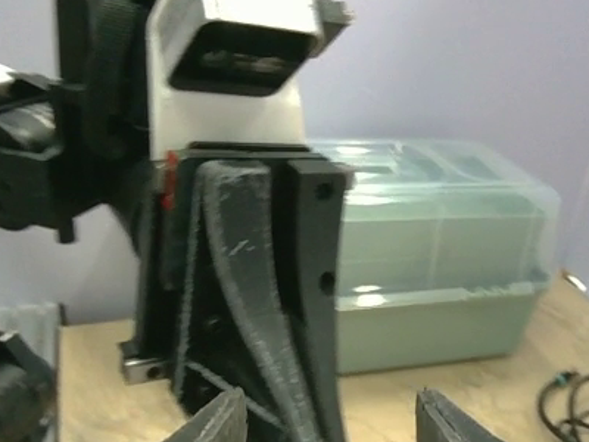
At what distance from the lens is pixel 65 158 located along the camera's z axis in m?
0.306

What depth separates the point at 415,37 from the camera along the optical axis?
0.766 meters

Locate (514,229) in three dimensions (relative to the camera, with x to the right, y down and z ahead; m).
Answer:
(0.232, 0.009, 0.658)

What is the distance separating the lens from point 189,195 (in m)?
0.218

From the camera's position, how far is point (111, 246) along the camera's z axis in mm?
768

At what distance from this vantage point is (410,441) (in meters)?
0.606

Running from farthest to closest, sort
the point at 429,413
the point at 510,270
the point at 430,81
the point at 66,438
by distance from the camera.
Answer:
the point at 430,81 → the point at 510,270 → the point at 66,438 → the point at 429,413

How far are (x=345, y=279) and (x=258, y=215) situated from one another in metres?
0.417

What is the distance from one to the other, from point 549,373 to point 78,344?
542mm

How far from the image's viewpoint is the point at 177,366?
0.238m

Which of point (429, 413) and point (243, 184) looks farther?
point (243, 184)

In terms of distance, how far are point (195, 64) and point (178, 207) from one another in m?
0.046

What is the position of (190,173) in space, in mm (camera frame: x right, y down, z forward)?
(-34, -15, 214)

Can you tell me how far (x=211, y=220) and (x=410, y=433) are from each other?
0.480m

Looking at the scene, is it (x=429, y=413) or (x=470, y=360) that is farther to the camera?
(x=470, y=360)

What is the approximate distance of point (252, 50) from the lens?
206 mm

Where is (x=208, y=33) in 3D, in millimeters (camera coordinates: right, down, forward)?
(-25, -54, 193)

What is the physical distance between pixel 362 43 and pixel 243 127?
55.3 centimetres

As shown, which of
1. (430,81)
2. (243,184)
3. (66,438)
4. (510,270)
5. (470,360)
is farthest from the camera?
(430,81)

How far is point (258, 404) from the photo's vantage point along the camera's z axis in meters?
0.220

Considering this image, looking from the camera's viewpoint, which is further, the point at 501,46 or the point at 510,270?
the point at 501,46

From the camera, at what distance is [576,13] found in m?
0.811

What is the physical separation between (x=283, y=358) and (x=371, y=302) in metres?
0.427
